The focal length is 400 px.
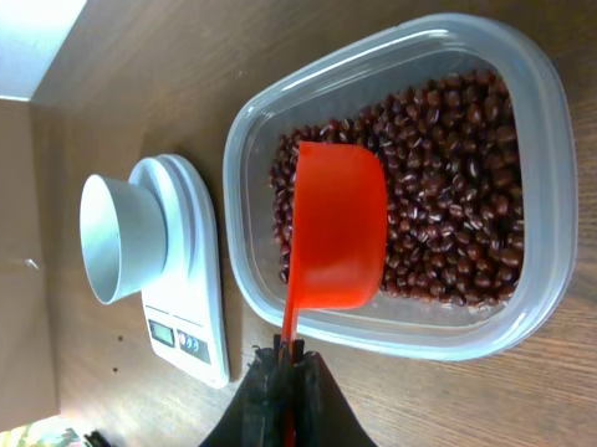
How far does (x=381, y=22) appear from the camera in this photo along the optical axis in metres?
0.233

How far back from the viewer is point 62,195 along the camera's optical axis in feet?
2.731

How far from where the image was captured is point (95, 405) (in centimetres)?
74.9

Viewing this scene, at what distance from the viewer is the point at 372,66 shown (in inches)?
6.29

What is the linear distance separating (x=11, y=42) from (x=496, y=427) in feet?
3.083

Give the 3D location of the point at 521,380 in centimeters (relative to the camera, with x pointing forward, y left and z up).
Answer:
(18.8, -10.4, -7.4)

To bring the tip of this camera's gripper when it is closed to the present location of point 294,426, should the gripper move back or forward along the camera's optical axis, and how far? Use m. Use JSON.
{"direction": "back", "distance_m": 0.022}

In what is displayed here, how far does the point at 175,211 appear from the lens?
358mm

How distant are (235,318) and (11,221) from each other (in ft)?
3.048

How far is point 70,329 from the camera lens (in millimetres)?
857

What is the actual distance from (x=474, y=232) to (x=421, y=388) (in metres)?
0.113

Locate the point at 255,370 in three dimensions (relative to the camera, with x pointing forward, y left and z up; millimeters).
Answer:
(81, 9, -30)

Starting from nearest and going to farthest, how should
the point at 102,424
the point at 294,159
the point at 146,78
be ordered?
the point at 294,159 < the point at 146,78 < the point at 102,424

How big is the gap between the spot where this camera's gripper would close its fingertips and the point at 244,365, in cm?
28.6

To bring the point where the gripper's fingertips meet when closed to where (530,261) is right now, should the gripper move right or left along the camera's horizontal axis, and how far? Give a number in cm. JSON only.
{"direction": "right", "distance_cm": 6.6}

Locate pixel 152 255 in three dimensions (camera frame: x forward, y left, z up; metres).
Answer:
(0.356, 0.129, -0.028)

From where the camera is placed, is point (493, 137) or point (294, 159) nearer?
point (493, 137)

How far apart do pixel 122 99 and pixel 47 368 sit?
853 millimetres

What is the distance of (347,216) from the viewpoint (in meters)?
0.108

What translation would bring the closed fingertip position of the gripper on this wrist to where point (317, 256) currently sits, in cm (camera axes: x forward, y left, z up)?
(1.1, -0.6, 2.6)

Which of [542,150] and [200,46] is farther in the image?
[200,46]

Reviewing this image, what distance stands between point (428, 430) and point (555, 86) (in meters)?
0.192

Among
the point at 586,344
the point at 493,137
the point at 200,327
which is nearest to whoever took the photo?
the point at 493,137

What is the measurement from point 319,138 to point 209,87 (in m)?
0.211

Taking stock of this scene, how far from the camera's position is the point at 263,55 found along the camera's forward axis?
316 mm

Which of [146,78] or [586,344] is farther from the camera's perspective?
[146,78]

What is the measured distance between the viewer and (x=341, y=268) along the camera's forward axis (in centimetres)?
10.7
